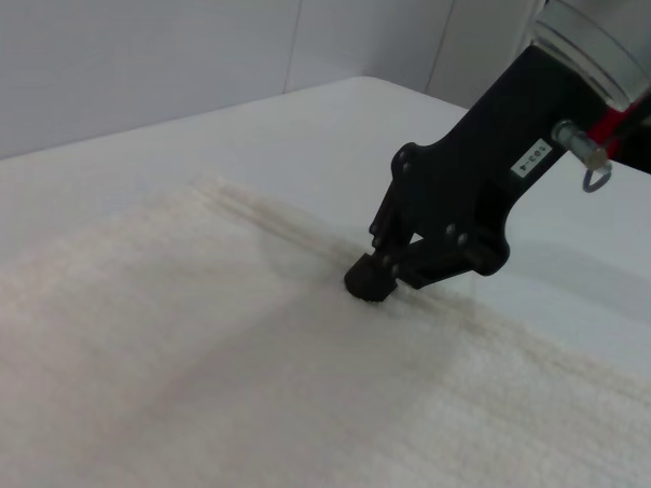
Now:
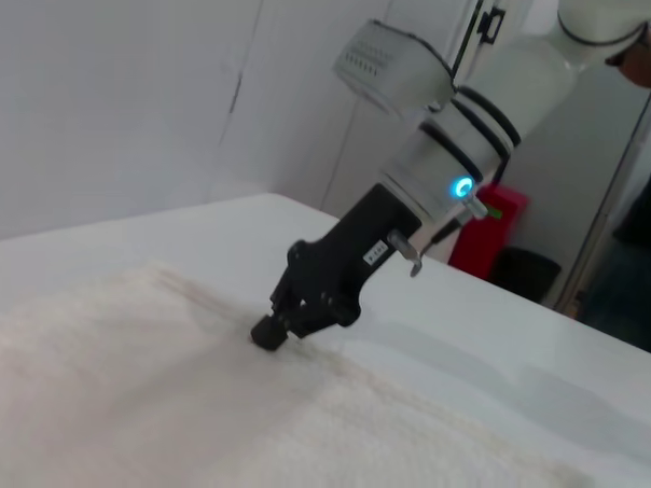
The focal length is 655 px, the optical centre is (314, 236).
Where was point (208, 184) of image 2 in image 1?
[285, 71]
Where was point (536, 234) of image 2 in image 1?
out of view
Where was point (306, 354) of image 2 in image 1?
[424, 303]
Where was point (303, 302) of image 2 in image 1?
[417, 236]
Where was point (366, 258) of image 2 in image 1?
[517, 167]
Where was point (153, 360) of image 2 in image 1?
[208, 329]
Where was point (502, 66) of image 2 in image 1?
out of view
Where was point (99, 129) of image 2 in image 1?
[129, 3]
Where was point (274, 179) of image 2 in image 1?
[367, 58]
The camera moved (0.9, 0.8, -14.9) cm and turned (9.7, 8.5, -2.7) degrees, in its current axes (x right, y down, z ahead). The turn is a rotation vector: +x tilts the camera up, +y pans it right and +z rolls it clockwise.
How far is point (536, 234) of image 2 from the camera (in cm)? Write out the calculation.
Match in image 1: out of view, so can't triangulate
Depth ≈ 299.9 cm
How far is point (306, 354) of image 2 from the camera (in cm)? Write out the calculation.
Match in image 1: (424, 303)
Lens distortion: small
Without the rotation = (424, 303) rotated by (-9.7, -8.5, 2.7) degrees = (322, 420)
Parallax in y = 420 − 354 = 66 px
Pixels from centre = 420 − 236 = 184 px
Depth = (focal length × move down − pixels from centre × move ahead) ÷ parallax = (655 × 0.8 − 184 × (-14.9)) ÷ 66 = (524 − (-2741.6)) ÷ 66 = 3265.6 ÷ 66 = 49.5 cm
